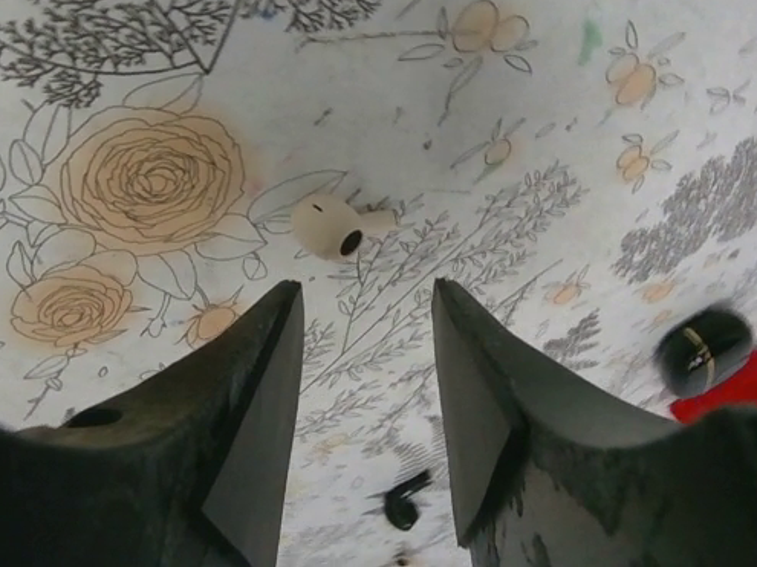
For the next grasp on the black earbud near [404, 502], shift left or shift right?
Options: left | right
right
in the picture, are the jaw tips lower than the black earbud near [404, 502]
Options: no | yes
no
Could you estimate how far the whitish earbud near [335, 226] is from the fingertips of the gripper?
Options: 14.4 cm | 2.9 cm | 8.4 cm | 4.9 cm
2.9 cm
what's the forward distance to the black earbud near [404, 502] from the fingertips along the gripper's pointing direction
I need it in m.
0.013 m
